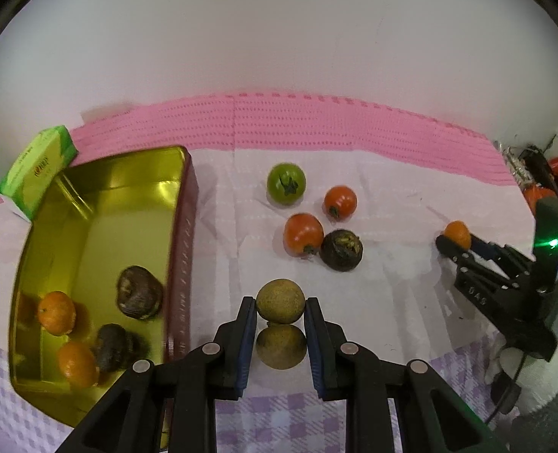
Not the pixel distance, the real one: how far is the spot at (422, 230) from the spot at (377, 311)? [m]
0.115 meters

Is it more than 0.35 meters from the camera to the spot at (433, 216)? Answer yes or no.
No

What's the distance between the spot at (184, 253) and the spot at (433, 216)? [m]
0.270 meters

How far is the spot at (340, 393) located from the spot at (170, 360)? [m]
0.097 meters

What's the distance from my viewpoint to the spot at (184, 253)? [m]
0.167 meters

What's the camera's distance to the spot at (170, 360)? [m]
0.107 meters

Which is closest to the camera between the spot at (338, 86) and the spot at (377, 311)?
The spot at (377, 311)

